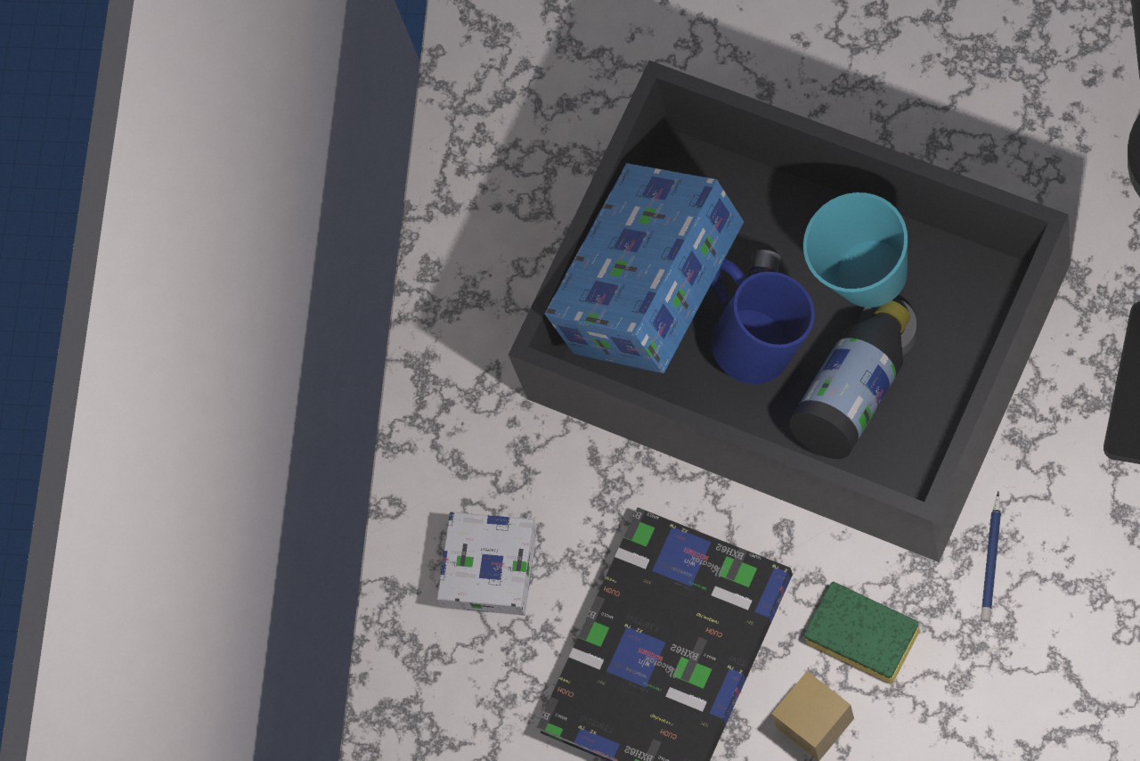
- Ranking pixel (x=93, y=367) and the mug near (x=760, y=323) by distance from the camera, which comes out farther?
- The mug near (x=760, y=323).
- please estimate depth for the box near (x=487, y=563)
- 3.43 m.
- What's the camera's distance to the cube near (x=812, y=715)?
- 3.32 m.
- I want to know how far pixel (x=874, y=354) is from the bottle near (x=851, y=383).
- 0.04 m.
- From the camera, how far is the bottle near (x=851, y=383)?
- 3.37 m.
